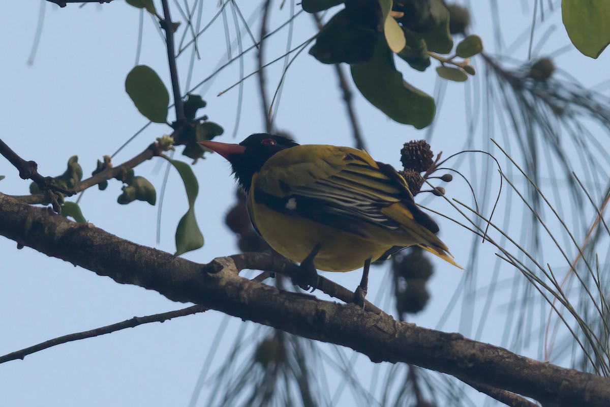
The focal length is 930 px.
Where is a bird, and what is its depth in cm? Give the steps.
Pixel: (327, 206)
Endpoints: (199, 142), (459, 266)
Apparent size = sqrt((459 - 199)^2 + (266 - 142)^2) = 288 px
Real size ≈ 20.6 cm
Distance = focal length * real size / apparent size = 930 * 20.6 / 288 = 66.5 cm
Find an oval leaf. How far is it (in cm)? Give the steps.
Pixel: (188, 220)
Endpoints: (185, 163), (189, 251)
Apparent size = sqrt((189 - 185)^2 + (251 - 163)^2) = 88 px
Real size ≈ 5.9 cm
Distance = focal length * real size / apparent size = 930 * 5.9 / 88 = 62.4 cm
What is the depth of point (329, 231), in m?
0.651
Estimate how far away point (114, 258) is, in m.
0.579
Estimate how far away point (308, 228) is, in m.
0.657
